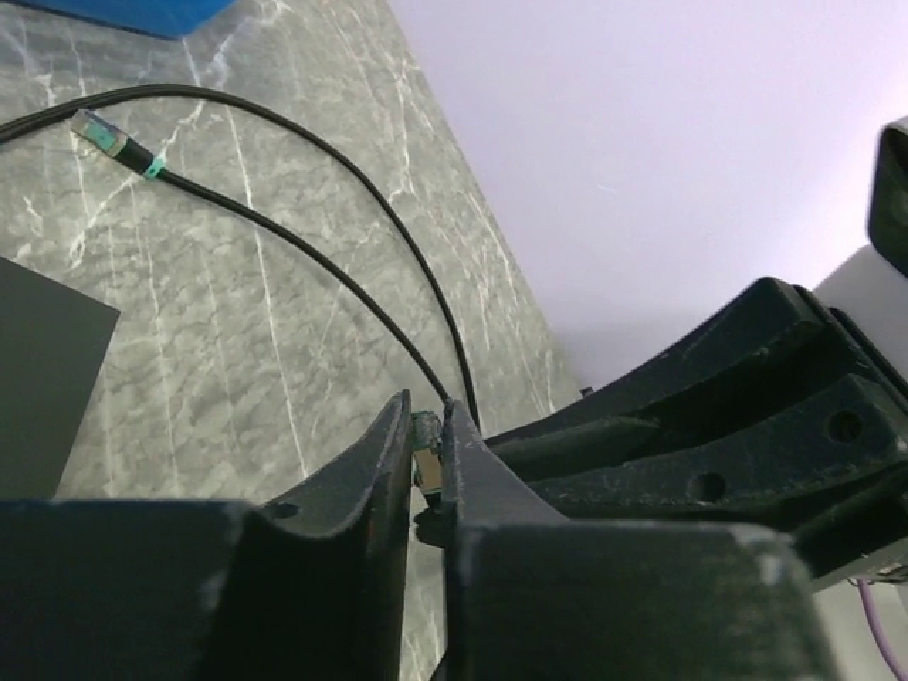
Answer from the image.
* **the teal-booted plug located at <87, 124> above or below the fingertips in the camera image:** above
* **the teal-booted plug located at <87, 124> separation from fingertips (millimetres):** 271
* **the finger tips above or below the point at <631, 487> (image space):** above
